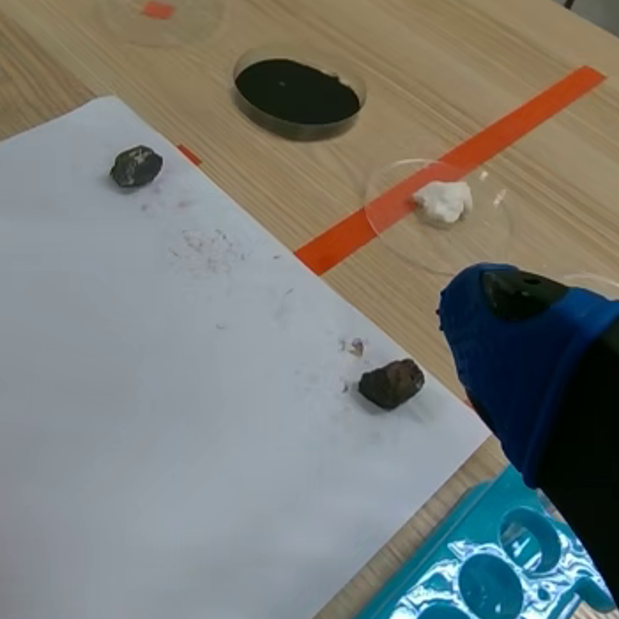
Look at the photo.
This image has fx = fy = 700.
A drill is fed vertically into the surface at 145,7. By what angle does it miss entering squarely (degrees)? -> around 0 deg
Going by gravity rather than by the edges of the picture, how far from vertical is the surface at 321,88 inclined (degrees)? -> around 86 deg
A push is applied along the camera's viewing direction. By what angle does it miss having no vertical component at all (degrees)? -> around 53 deg
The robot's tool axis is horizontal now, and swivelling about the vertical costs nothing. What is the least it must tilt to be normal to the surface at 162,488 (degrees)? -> around 89 deg
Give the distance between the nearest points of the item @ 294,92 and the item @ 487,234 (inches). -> around 1.5 inches
